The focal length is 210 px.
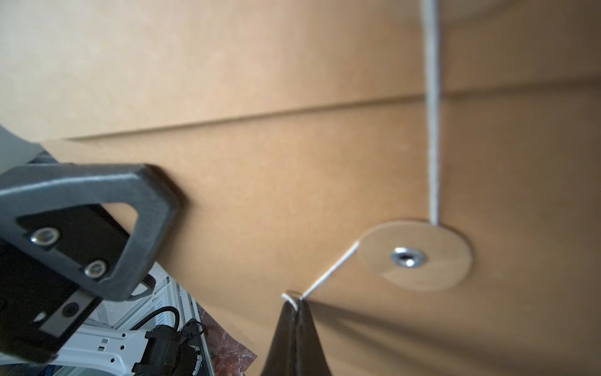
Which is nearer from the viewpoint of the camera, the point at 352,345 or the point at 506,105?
the point at 506,105

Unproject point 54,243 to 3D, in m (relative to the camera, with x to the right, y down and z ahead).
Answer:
(-0.095, 0.020, 0.084)

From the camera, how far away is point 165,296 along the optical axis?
667mm

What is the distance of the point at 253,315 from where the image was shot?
12.3cm

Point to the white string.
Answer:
[329,272]

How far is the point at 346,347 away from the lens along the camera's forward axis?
0.103 metres

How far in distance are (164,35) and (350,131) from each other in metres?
0.038

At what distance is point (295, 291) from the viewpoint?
0.086 metres

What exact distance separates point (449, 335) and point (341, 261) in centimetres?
4.4

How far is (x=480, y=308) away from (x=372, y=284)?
0.027 m

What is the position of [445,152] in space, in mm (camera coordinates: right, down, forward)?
(26, -6, 36)

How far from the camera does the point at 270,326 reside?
0.127 metres

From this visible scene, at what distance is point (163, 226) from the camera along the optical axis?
72mm

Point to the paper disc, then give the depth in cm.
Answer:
(413, 256), 5.0 cm

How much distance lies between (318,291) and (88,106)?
8.6 centimetres

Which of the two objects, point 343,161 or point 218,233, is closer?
point 343,161

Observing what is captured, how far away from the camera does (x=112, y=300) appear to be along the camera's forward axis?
0.333 feet

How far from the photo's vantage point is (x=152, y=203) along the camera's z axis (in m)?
0.066

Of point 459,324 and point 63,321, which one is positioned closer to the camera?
point 459,324
